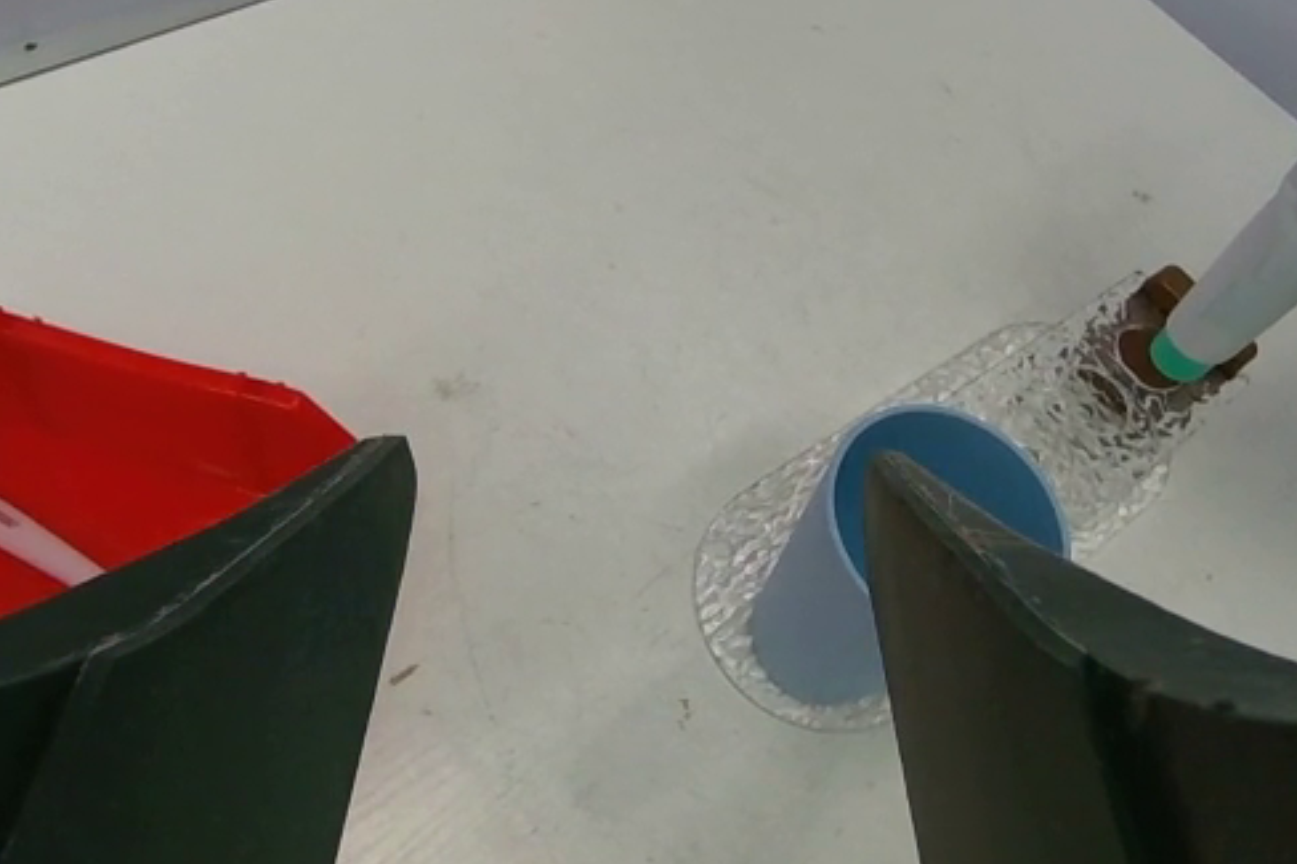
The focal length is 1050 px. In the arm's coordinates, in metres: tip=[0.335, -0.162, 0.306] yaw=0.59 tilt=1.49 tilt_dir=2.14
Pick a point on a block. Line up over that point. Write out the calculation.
Block: pixel (1141, 333)
Where the gripper would land: (478, 832)
Offset right in the image ≈ 0.280 m
Offset up in the image ≈ 0.217 m
Image right, in the arm's axes = (cos(yaw), sin(yaw)) = (cos(0.59), sin(0.59)) = (0.831, 0.556)
Image up, in the arm's axes = (-sin(yaw), cos(yaw)) = (-0.556, 0.831)
Move = offset right · image right + offset up · image up = 0.280 · (0.831, 0.556) + 0.217 · (-0.556, 0.831) = (0.112, 0.336) m
New position = tip + move = (0.335, -0.162) + (0.112, 0.336) = (0.447, 0.174) m
Distance to move = √(0.112² + 0.336²) = 0.354 m
Lined up before moving (within 0.02 m)? 0.354 ≥ 0.02, so no
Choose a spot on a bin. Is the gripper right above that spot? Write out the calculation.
Bin: pixel (59, 432)
Where the gripper would land: (478, 832)
Offset right in the image ≈ -0.181 m
Offset up in the image ≈ 0.132 m
Image right, in the arm's axes = (cos(yaw), sin(yaw)) = (cos(0.59), sin(0.59)) = (0.831, 0.556)
Image up, in the arm's axes = (-sin(yaw), cos(yaw)) = (-0.556, 0.831)
Move = offset right · image right + offset up · image up = -0.181 · (0.831, 0.556) + 0.132 · (-0.556, 0.831) = (-0.224, 0.009) m
New position = tip + move = (0.335, -0.162) + (-0.224, 0.009) = (0.111, -0.153) m
Distance to move = √((-0.224)² + 0.009²) = 0.224 m
Lined up (within 0.02 m)? 0.224 ≥ 0.02, so no
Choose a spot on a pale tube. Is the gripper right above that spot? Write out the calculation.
Pale tube: pixel (1274, 253)
Where the gripper would land: (478, 832)
Offset right in the image ≈ 0.279 m
Offset up in the image ≈ 0.197 m
Image right, in the arm's axes = (cos(yaw), sin(yaw)) = (cos(0.59), sin(0.59)) = (0.831, 0.556)
Image up, in the arm's axes = (-sin(yaw), cos(yaw)) = (-0.556, 0.831)
Move = offset right · image right + offset up · image up = 0.279 · (0.831, 0.556) + 0.197 · (-0.556, 0.831) = (0.122, 0.319) m
New position = tip + move = (0.335, -0.162) + (0.122, 0.319) = (0.457, 0.157) m
Distance to move = √(0.122² + 0.319²) = 0.342 m
Lined up (within 0.02 m)? 0.342 ≥ 0.02, so no
